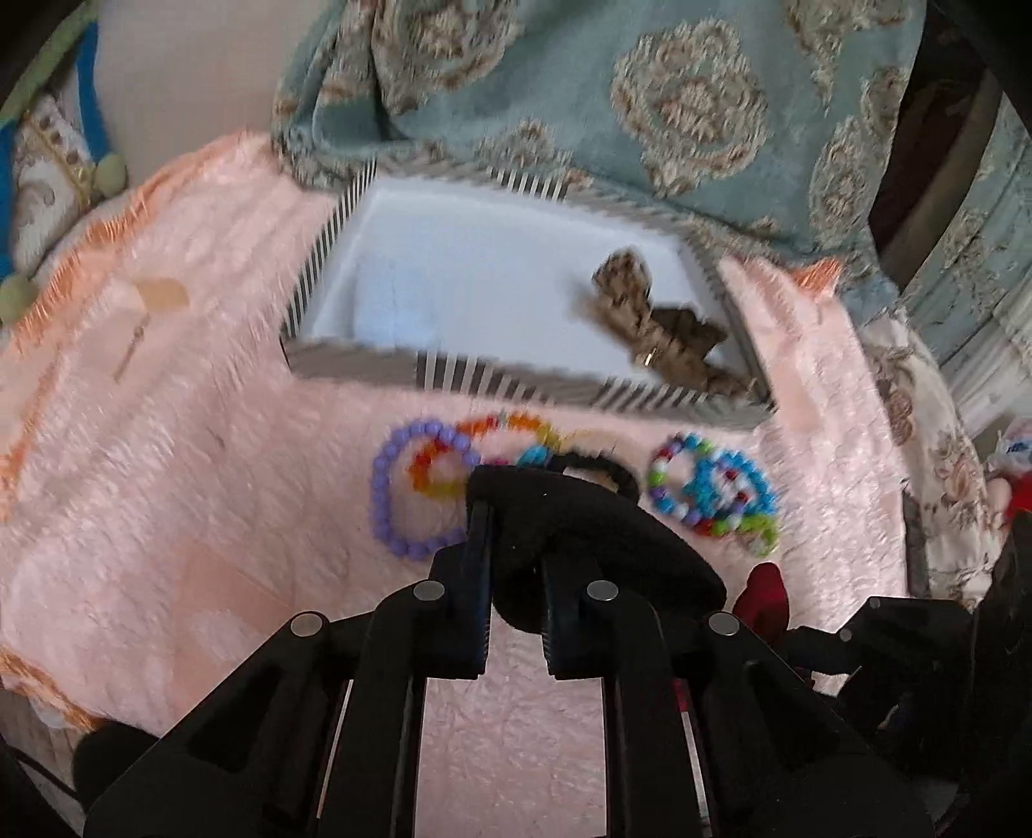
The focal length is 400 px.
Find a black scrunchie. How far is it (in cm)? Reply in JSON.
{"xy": [600, 463], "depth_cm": 21.6}
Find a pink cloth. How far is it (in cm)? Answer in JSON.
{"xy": [191, 501], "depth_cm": 14.7}
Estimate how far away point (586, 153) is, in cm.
36.3
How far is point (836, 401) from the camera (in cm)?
33.4
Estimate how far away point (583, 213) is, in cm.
34.8
